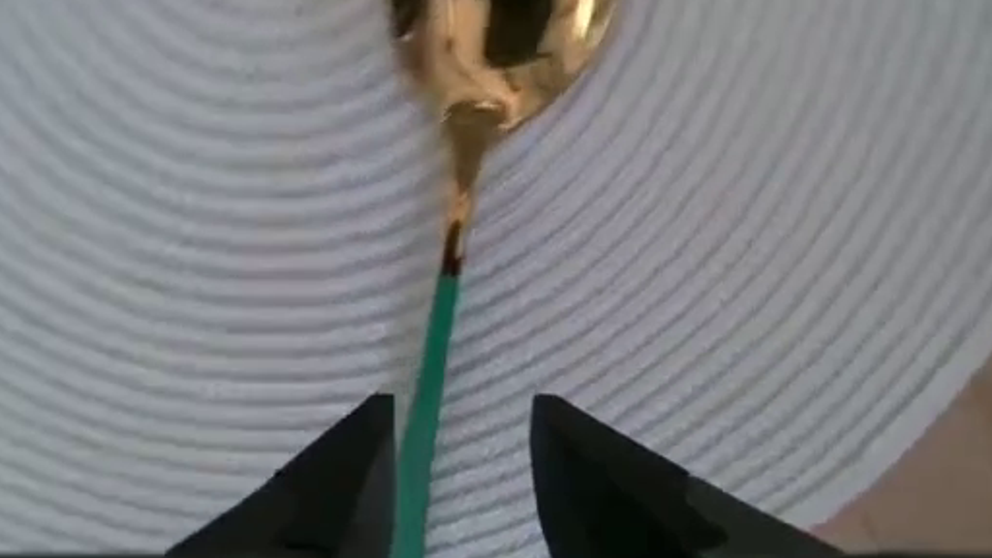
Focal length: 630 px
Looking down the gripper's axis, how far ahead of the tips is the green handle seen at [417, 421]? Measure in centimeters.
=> 2 centimeters.
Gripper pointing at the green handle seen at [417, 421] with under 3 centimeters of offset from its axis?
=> yes
